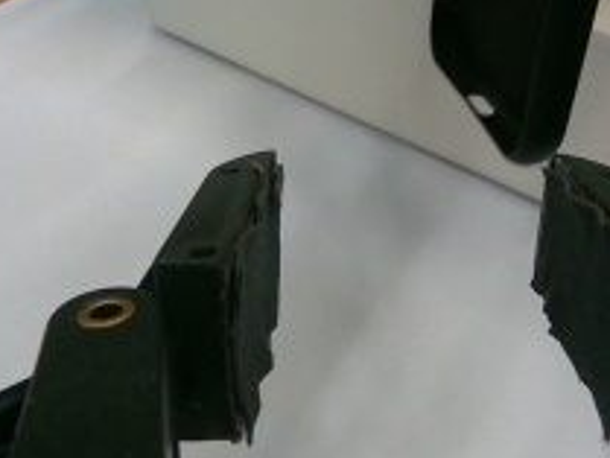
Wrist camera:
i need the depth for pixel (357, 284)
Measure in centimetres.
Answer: approximately 25.7 centimeters
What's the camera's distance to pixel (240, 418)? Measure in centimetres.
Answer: approximately 7.4 centimeters
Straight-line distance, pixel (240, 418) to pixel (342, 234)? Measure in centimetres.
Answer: approximately 20.1 centimeters
